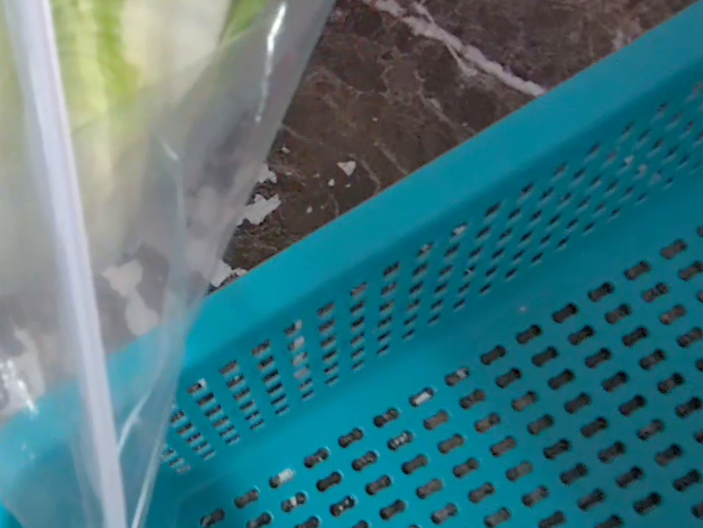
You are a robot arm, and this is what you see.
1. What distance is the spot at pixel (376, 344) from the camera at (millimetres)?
260mm
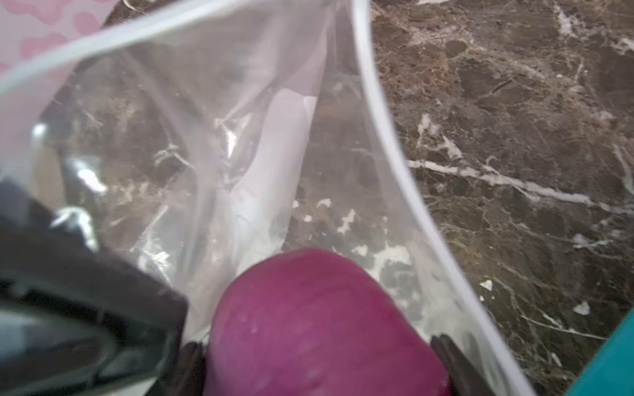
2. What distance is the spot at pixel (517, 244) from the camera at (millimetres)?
238mm
